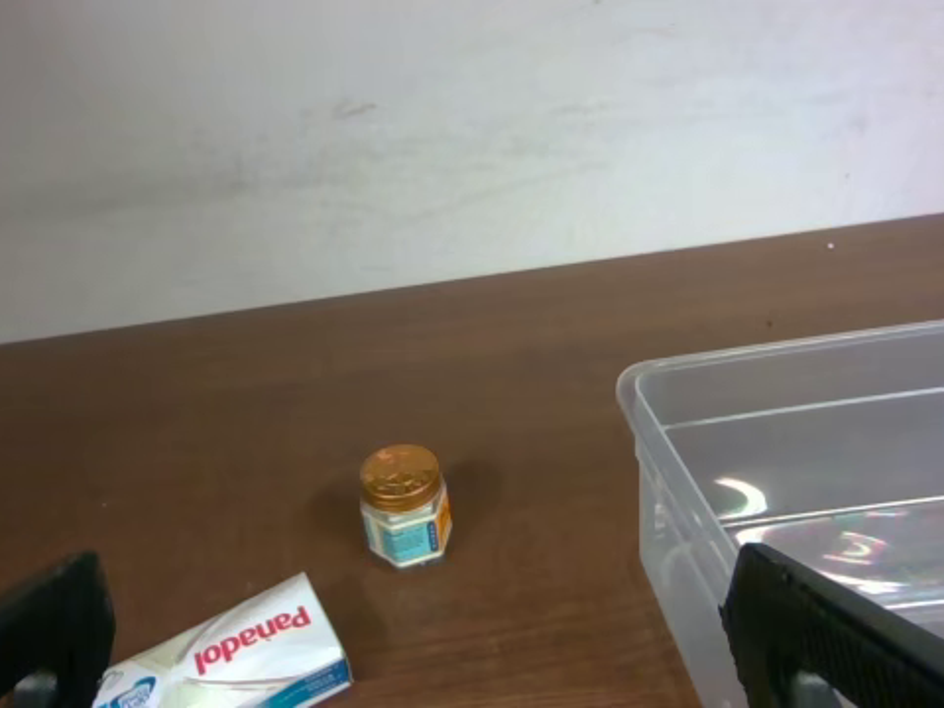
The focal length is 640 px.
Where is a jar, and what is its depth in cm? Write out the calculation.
Position in the image: (408, 522)
Edges: (393, 447), (416, 563)
Size in pixels = sqrt((416 - 393)^2 + (563 - 447)^2) = 118 px
Physical size ≈ 5.9 cm
Distance from the camera = focal length * physical size / size in pixels = 640 * 5.9 / 118 = 32.0 cm
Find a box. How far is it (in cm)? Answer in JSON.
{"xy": [258, 657], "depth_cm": 25.9}
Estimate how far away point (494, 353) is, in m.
0.503
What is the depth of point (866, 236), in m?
0.600
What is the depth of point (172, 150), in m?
0.577
